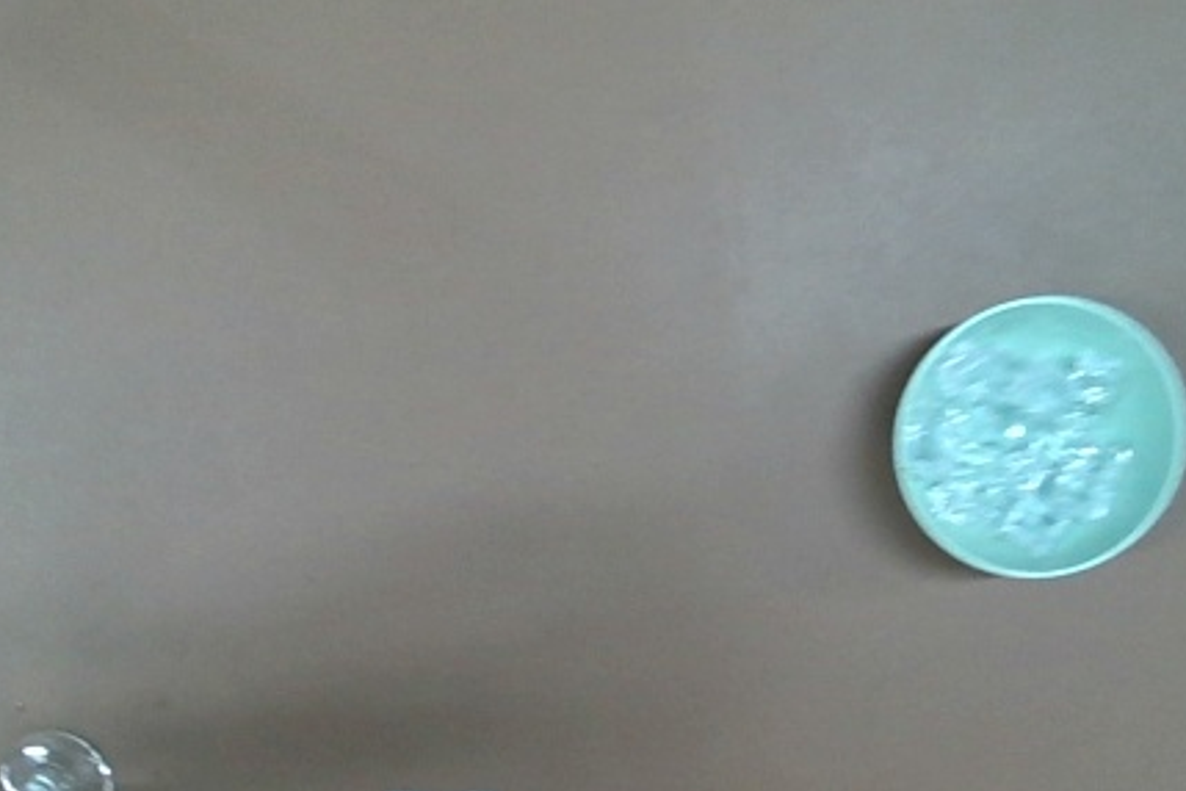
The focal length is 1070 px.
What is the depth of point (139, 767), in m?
0.63
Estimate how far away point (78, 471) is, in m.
0.61
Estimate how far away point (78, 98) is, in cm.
58.1
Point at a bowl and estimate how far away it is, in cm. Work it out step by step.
Location: (1043, 427)
Edges: (1042, 297), (1042, 576)
Span in pixels = 576 - 297 = 279 px
Physical span: about 13.5 cm
Distance from the camera = focal length * physical span / span in pixels = 1070 * 13.5 / 279 = 51.8 cm
